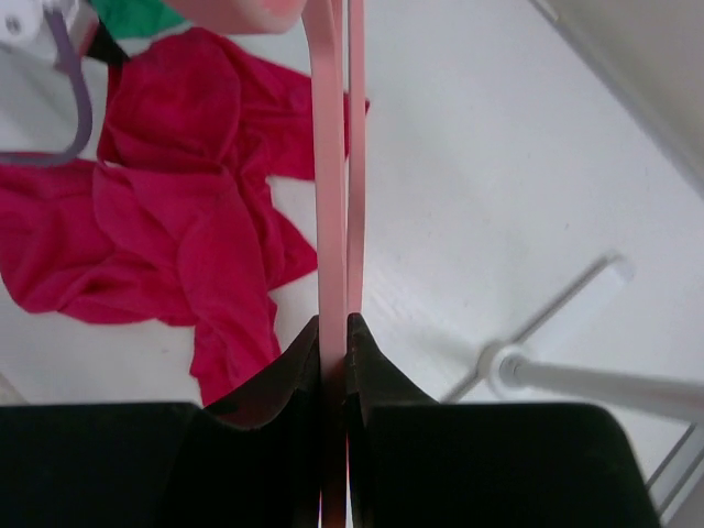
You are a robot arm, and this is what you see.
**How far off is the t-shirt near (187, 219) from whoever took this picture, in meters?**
0.341 m

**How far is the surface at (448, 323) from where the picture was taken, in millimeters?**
461 mm

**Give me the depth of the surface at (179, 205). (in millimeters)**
340 mm

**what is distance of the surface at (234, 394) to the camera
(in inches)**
3.2 in

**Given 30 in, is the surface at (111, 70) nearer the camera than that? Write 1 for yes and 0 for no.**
1

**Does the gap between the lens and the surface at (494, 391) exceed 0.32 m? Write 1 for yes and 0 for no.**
1

